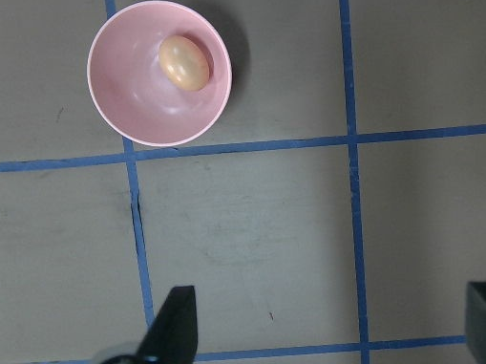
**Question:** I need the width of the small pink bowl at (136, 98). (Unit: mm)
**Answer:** about 135 millimetres

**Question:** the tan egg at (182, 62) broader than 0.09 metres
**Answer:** nope

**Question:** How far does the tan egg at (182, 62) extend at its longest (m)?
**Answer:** about 0.059 metres

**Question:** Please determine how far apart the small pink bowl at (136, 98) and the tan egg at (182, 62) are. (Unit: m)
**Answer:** about 0.069 metres

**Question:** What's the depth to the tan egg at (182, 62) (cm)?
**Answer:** about 42.9 centimetres

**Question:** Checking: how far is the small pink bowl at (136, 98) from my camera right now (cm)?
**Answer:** about 45.5 centimetres

